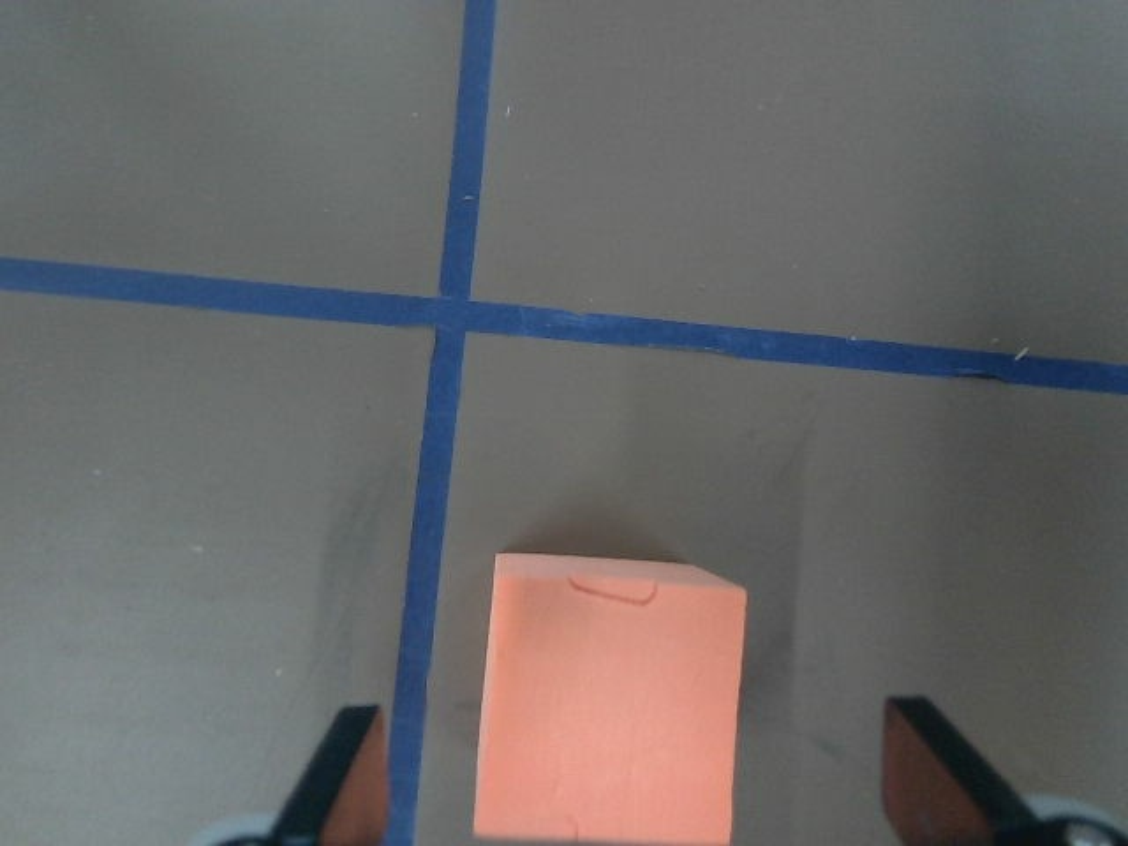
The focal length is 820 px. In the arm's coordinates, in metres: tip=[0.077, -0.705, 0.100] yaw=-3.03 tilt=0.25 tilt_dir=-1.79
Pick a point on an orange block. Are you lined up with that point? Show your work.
Orange block: at (612, 656)
Where the gripper would land: (610, 692)
Error right in the image ≈ 0.001 m
Error up in the image ≈ 0.008 m
Image right, in the arm's axes = (cos(yaw), sin(yaw)) = (cos(-3.03), sin(-3.03)) = (-0.994, -0.111)
Image up, in the arm's axes = (-sin(yaw), cos(yaw)) = (0.111, -0.994)
Move = error right × image right + error up × image up = 0.001 × (-0.994, -0.111) + 0.008 × (0.111, -0.994) = (0.000, -0.008) m
New position = tip + move = (0.077, -0.705) + (0.000, -0.008) = (0.077, -0.713) m
Distance to move = √(0.000² + (-0.008)²) = 0.008 m
Lined up (within 0.02 m)? 0.008 < 0.02, so yes
